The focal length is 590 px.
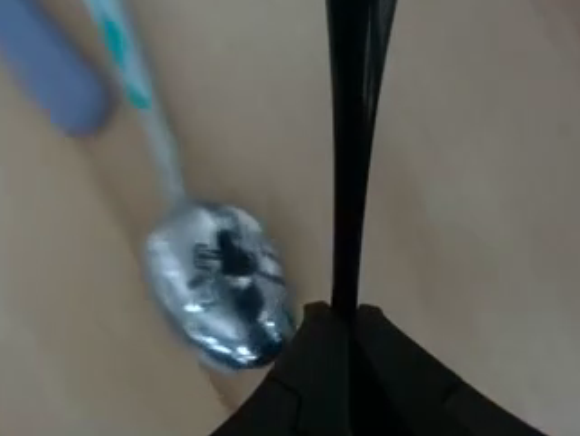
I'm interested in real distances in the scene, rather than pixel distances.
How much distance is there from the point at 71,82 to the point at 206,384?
90 mm

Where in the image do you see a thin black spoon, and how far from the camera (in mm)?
[355,87], 84 mm

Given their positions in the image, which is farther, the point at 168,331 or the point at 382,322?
the point at 168,331

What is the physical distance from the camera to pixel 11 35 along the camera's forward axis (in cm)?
15.9

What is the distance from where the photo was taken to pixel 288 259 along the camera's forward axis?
158mm

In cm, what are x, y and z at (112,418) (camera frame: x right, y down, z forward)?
(-5.2, 5.8, 16.9)

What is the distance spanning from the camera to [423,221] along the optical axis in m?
0.15

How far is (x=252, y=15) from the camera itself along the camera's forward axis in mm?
154

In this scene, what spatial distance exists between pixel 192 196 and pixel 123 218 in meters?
0.02

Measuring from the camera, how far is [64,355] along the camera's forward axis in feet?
0.55

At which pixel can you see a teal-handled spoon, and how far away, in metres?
(221, 275), 0.153 metres

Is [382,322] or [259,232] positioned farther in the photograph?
[259,232]

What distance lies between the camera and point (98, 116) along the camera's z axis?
0.514 ft

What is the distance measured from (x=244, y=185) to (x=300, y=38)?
41 mm

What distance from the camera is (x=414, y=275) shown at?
15.4cm

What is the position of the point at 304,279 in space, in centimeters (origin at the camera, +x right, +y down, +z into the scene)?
(0.4, 1.7, 15.8)

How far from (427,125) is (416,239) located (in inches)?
1.16

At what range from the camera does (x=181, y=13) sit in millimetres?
156
